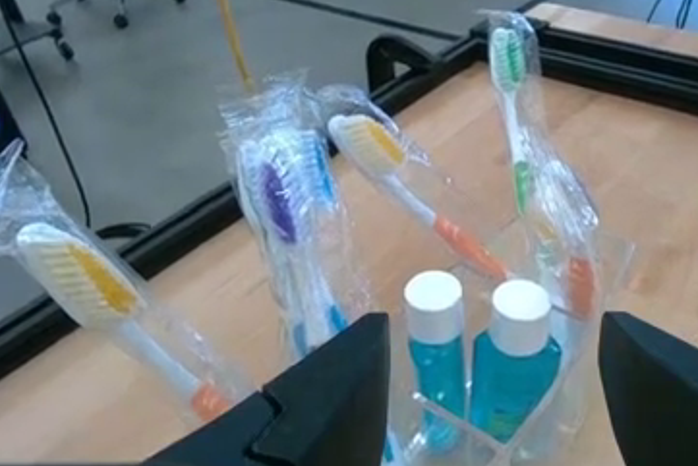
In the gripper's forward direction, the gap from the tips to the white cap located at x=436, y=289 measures 122 mm.
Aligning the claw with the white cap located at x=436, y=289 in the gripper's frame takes 10 mm left and 50 mm down.
